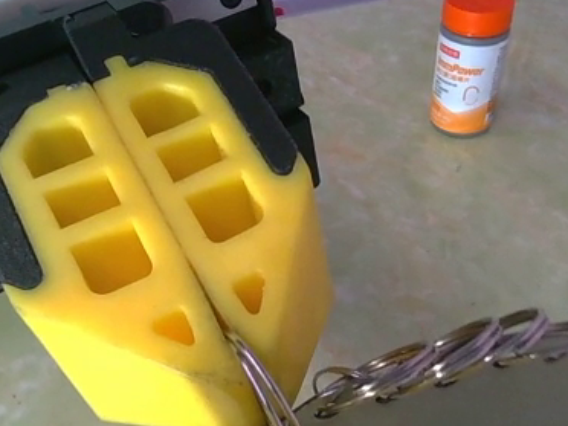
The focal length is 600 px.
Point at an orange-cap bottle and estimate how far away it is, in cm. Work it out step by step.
Pixel: (477, 11)
Endpoints: (437, 54), (502, 65)
Apparent span = √((502 - 437)² + (65 - 54)²) = 66 px
Physical span ≈ 5.0 cm
Distance = focal length × physical span / apparent span = 600 × 5.0 / 66 = 45.5 cm
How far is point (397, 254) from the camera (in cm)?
40.5
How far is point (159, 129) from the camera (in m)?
0.109
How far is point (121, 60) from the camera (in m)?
0.109
